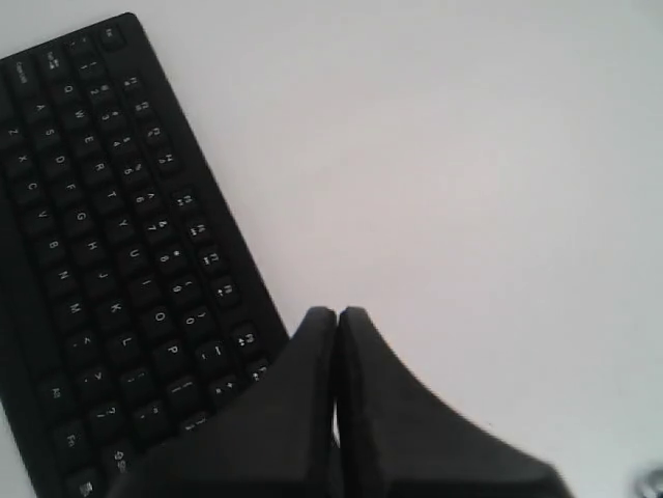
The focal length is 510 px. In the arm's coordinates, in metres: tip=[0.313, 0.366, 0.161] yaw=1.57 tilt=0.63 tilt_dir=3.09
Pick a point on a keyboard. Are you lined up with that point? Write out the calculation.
Keyboard: pixel (139, 316)
Going straight down, the gripper lands at: (314, 371)
Error right in the image ≈ -0.091 m
Error up in the image ≈ 0.026 m
Image right, in the arm's axes = (cos(yaw), sin(yaw)) = (cos(1.57), sin(1.57)) = (0.001, 1.000)
Image up, in the arm's axes = (-sin(yaw), cos(yaw)) = (-1.000, 0.001)
Move = error right × image right + error up × image up = -0.091 × (0.001, 1.000) + 0.026 × (-1.000, 0.001) = (-0.026, -0.091) m
New position = tip + move = (0.313, 0.366) + (-0.026, -0.091) = (0.287, 0.275) m
Length of the move = √((-0.026)² + (-0.091)²) = 0.095 m
Lined up (within 0.02 m)? 0.095 ≥ 0.02, so no
